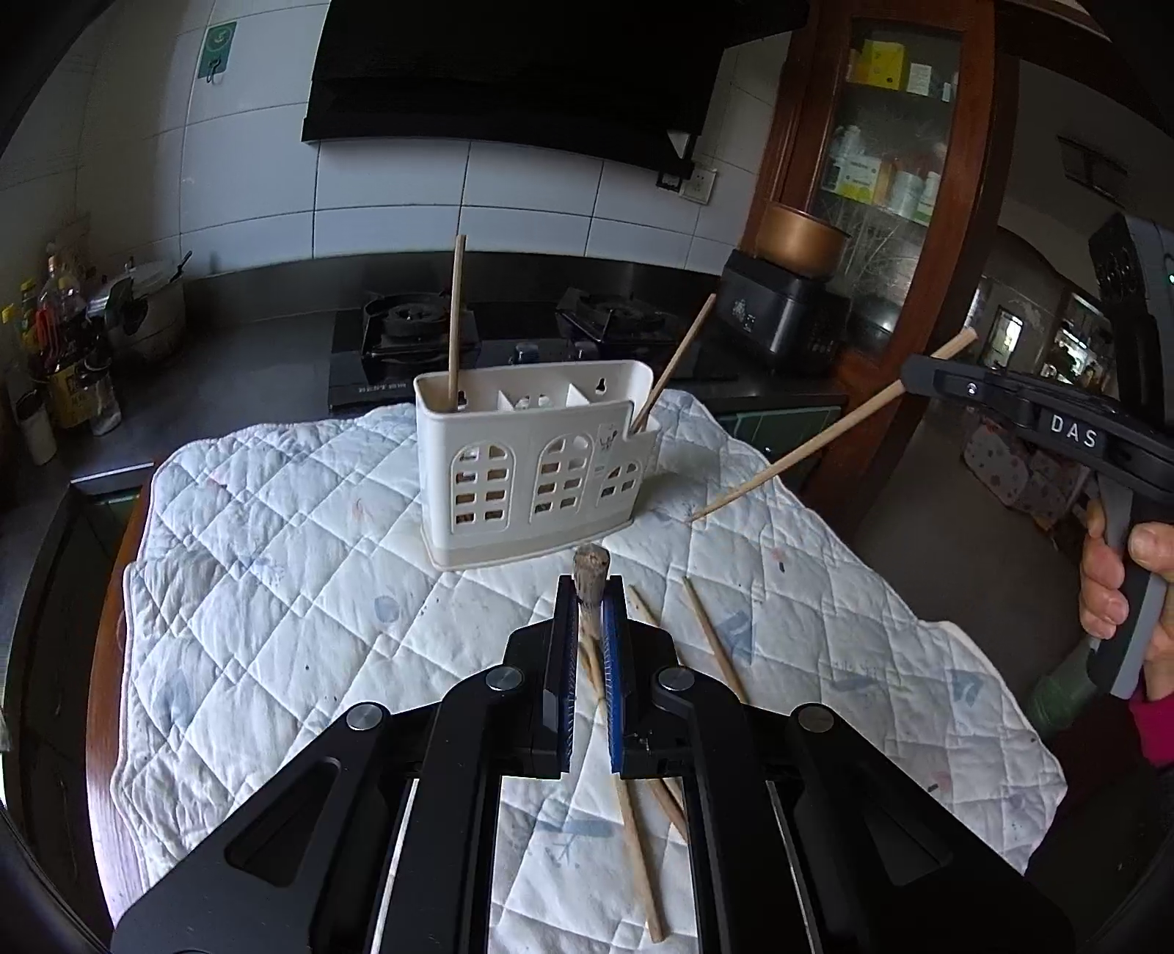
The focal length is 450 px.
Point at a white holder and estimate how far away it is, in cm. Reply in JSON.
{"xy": [533, 470], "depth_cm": 32.6}
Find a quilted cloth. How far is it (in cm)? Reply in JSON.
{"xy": [294, 573], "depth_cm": 30.8}
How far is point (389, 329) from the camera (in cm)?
68.6
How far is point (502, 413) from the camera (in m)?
0.28
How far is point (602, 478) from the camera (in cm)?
37.3
